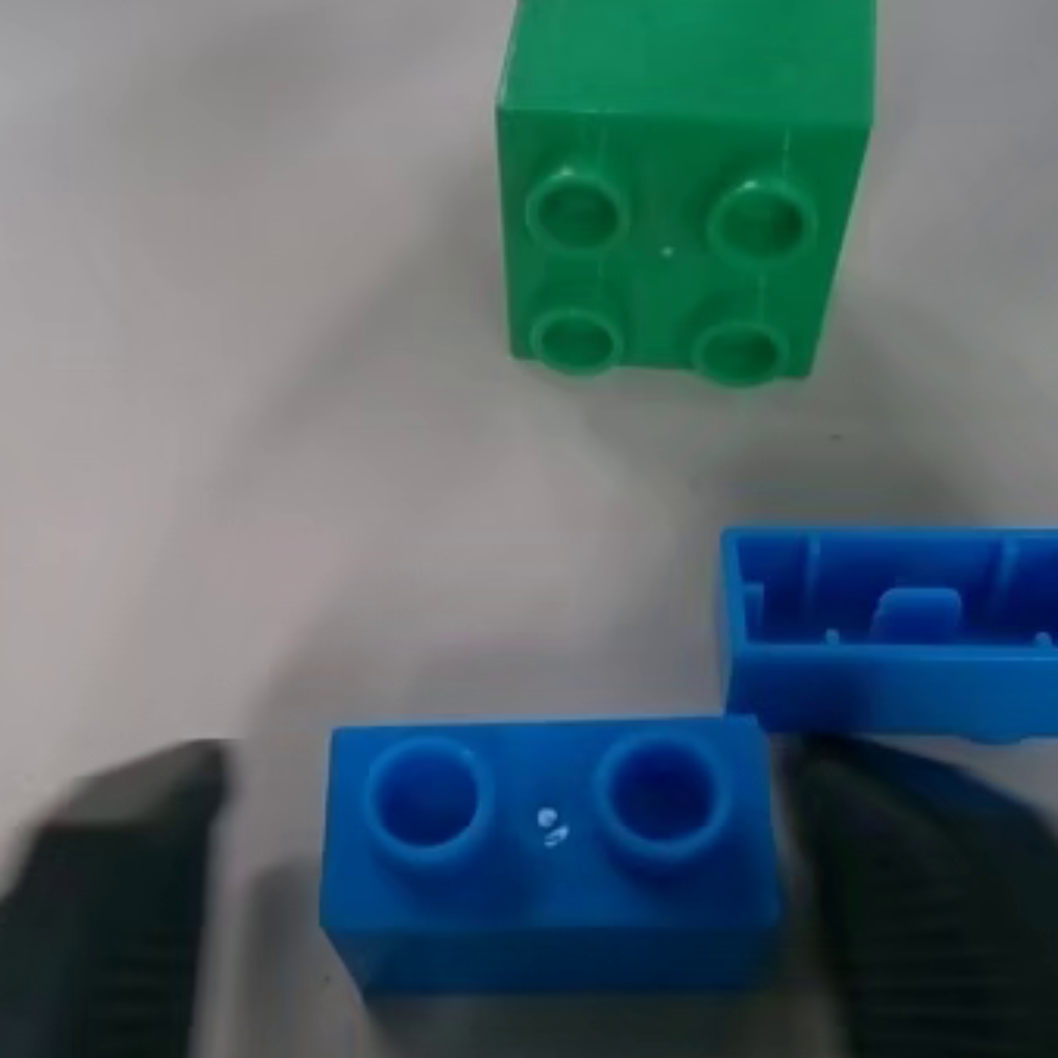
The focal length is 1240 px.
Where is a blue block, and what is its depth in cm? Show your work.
Pixel: (590, 856)
Edge pixels: (323, 859), (773, 853)
Span in pixels = sqrt((773 - 323)^2 + (859 - 853)^2) = 450 px
Real span: about 3.1 cm
Distance = focal length * real span / span in pixels = 1240 * 3.1 / 450 = 8.5 cm
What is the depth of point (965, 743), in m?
0.102
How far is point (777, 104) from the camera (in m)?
0.102
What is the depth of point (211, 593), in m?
0.122
